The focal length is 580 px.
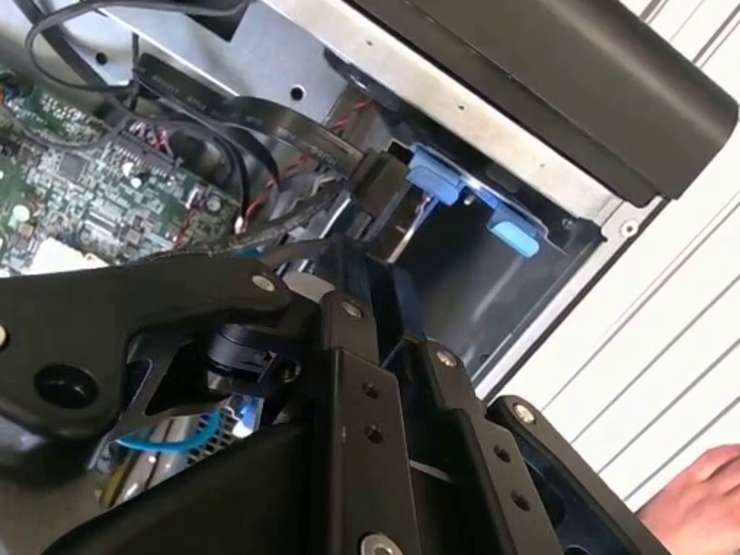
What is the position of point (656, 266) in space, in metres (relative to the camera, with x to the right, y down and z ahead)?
(0.175, -0.006, 0.359)

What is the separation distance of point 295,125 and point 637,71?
0.294 ft

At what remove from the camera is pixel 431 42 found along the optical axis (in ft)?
0.472

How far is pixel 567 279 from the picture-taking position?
17.9cm

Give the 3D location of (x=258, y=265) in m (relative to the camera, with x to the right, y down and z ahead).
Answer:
(-0.023, -0.002, 0.117)

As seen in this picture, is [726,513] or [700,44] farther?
[726,513]

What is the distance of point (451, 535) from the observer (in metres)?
0.082

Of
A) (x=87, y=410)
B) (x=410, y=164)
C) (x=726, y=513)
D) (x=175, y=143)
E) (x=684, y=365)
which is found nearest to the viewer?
(x=87, y=410)

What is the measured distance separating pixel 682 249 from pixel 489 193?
0.231 meters

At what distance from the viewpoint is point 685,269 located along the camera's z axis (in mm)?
361

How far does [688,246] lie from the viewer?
1.161 feet

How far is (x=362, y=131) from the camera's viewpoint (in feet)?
0.683

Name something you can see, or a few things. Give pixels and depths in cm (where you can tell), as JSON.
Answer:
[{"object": "flat black wire", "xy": [268, 114]}, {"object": "plug", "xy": [375, 179], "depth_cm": 13.3}]

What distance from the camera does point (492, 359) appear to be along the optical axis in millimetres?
196

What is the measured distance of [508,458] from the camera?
3.75 inches

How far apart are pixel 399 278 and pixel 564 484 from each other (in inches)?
2.62

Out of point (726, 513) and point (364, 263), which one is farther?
point (726, 513)

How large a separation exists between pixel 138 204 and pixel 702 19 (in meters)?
0.304
